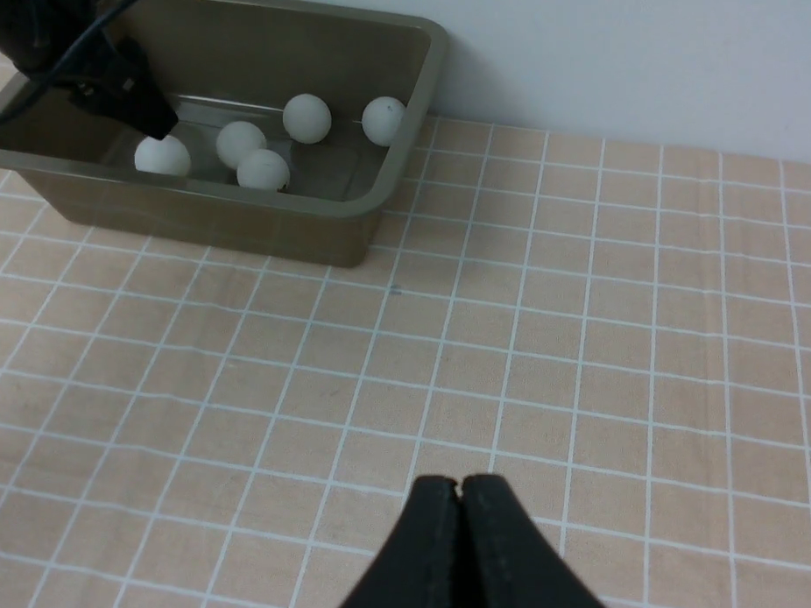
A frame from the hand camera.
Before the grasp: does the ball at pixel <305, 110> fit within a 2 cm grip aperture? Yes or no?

No.

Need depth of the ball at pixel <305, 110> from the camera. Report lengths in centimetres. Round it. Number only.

65

